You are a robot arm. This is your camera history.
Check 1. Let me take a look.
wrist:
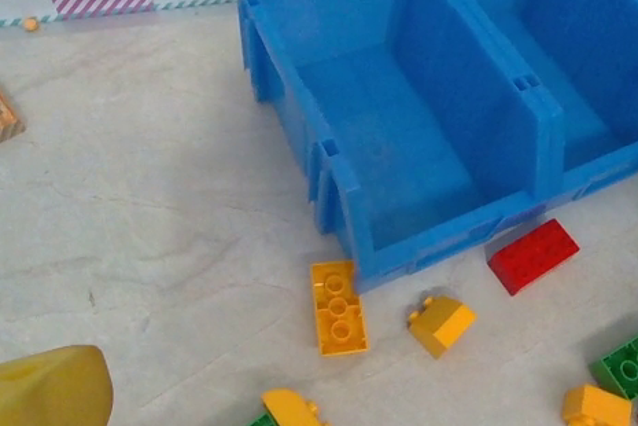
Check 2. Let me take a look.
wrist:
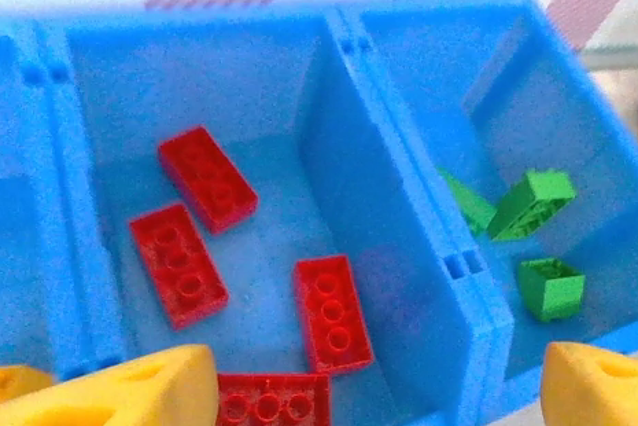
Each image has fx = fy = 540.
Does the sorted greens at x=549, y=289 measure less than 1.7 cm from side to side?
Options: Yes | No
No
